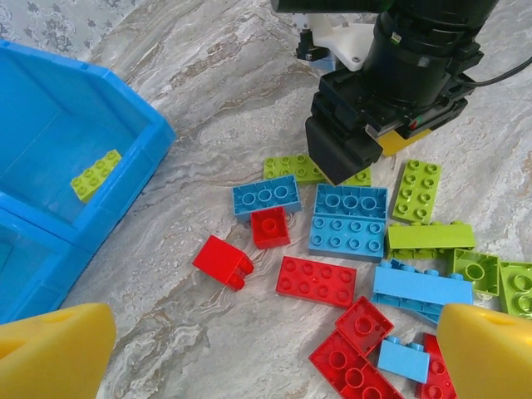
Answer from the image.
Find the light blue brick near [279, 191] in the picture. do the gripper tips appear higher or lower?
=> The gripper tips are lower in the picture.
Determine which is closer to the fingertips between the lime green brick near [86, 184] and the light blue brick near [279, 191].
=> Closer one's the light blue brick.
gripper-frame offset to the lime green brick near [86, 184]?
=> You'd move 8.4 inches to the left, 2.8 inches down and 10.5 inches forward.
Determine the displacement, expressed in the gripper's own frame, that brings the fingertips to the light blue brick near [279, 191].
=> The TCP reaches the light blue brick near [279, 191] after a tool-frame translation of 0.2 inches to the right, 2.3 inches down and 8.7 inches forward.
